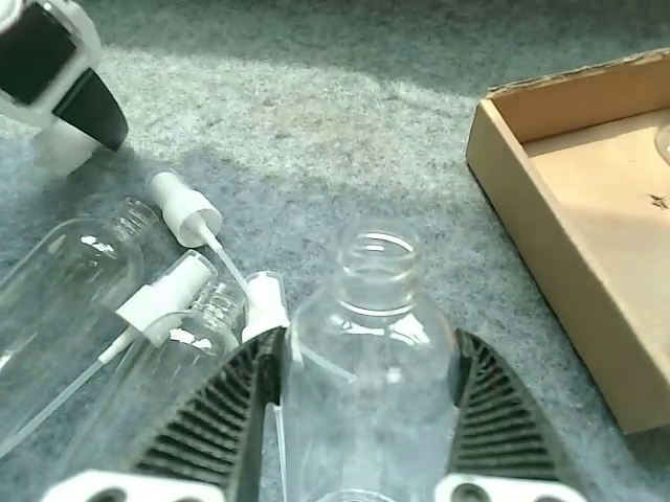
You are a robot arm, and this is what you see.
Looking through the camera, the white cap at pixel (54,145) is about 10.1 in away.
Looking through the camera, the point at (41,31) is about 6.3 in away.
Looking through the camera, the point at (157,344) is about 8.0 in away.
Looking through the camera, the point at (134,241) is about 8.5 in away.
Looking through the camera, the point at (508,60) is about 11.8 in away.
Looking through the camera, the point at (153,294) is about 7.8 in away.
